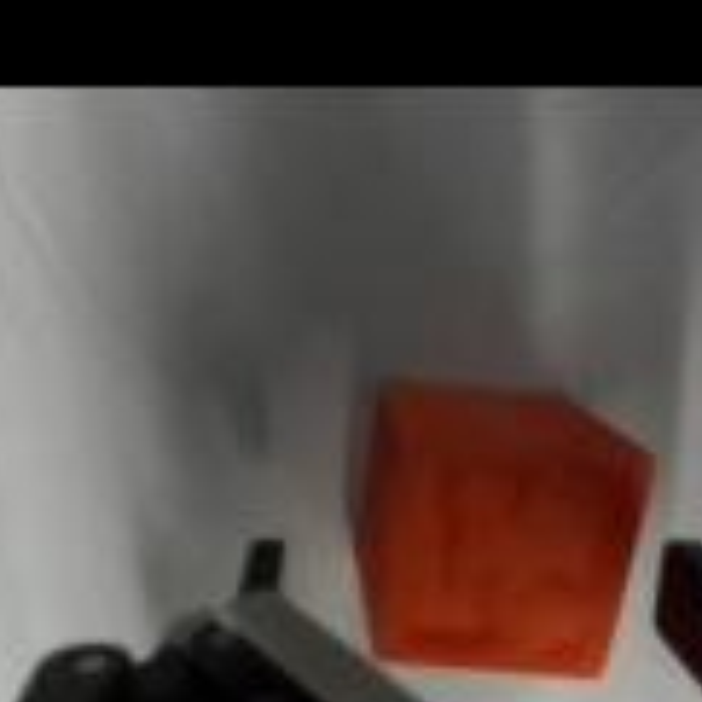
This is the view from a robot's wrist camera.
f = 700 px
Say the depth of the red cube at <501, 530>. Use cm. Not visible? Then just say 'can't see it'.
15.2
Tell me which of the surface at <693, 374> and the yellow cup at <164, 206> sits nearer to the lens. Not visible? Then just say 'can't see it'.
can't see it
